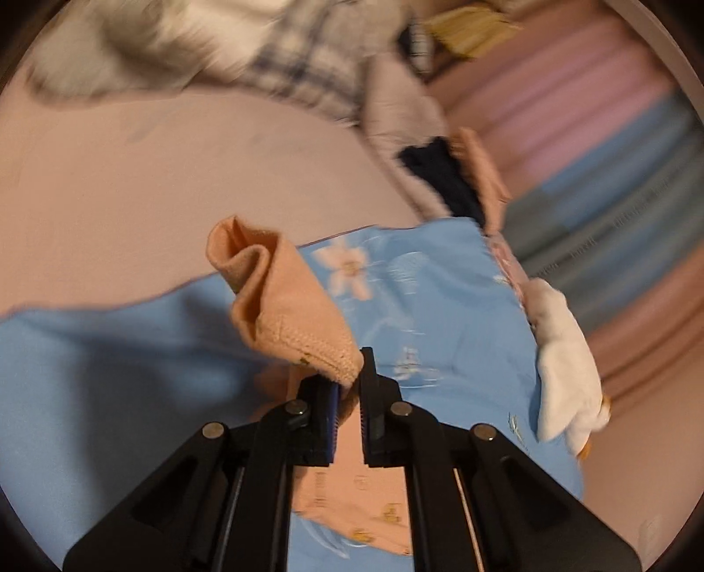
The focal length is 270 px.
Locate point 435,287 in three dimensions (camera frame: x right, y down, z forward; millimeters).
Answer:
(138, -2, 439)

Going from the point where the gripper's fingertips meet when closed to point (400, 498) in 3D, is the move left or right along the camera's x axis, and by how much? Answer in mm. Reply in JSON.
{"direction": "right", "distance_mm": 43}

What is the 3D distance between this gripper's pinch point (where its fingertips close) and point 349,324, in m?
0.14

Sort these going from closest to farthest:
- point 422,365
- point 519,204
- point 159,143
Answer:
point 159,143 → point 422,365 → point 519,204

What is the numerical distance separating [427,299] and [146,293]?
373 mm

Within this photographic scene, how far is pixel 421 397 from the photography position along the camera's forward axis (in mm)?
276

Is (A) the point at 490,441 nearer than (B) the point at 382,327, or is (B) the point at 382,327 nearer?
(A) the point at 490,441

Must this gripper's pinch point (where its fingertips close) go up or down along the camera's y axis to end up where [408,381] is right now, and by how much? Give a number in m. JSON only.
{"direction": "down", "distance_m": 0.058}

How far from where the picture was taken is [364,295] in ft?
1.01

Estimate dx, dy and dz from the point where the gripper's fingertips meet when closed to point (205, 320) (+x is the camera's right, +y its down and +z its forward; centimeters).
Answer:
(-9.8, -1.4, 2.9)

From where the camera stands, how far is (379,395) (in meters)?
0.09

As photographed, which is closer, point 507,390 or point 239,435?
point 239,435

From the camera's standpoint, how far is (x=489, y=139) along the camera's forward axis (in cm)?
106.5

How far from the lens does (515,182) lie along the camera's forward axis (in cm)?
108.4

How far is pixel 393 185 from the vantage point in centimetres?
59.8

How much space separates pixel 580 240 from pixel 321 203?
1284mm

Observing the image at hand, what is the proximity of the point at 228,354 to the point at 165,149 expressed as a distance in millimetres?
217

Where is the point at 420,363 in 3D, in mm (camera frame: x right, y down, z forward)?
(83, 92, 316)

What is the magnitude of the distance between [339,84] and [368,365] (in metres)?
0.60

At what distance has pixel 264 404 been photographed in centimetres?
16.0

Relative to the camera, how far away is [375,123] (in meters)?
0.58

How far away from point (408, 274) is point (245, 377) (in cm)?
29.8

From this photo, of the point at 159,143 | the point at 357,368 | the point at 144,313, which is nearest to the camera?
the point at 357,368

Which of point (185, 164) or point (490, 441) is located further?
point (185, 164)

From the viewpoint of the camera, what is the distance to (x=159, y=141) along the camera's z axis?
7.66 inches

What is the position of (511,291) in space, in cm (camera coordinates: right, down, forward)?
(37.4, 0.7, 56.2)

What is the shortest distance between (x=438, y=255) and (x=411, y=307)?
6.69 inches
